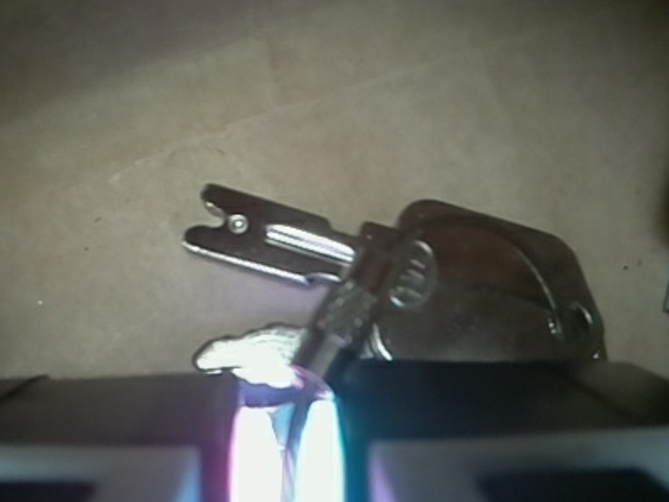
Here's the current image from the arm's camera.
1. Report the depth value at the keys at (x=428, y=283).
a. 4.1 cm
b. 8.3 cm
b
2. If I'm looking through this camera, how far away is the spot at (x=348, y=190)?
a. 24.9 cm
b. 13.4 cm
c. 7.2 cm
c
3. Please report the distance between the lens and the spot at (x=399, y=56).
a. 3.6 cm
b. 7.7 cm
b
4. Find the distance between the spot at (x=431, y=294) and the camera.
a. 5.7 cm
b. 8.3 cm
b
5. What's the z-distance of the spot at (x=19, y=63) from the camera?
a. 0.9 cm
b. 1.7 cm
c. 3.3 cm
d. 6.2 cm
d
6. From the viewpoint of this shot, is the spot at (x=12, y=213) under 10 cm away?
a. Yes
b. No
a
7. How far is the spot at (x=87, y=244) from where the picture was taken?
a. 6.5 cm
b. 2.6 cm
c. 4.1 cm
a
